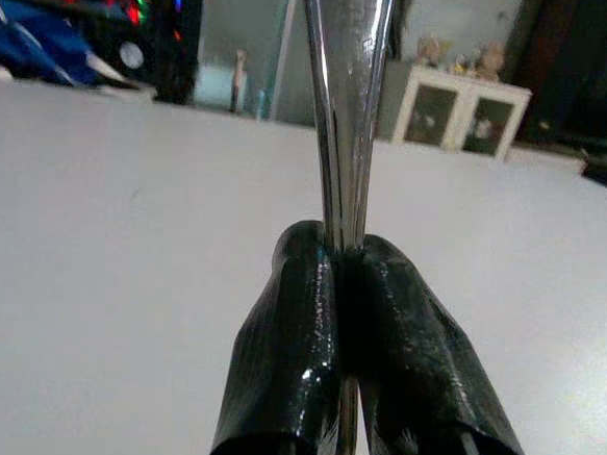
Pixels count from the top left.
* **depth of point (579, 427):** 8 inches
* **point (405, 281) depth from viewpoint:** 3 inches
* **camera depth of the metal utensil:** 3 inches
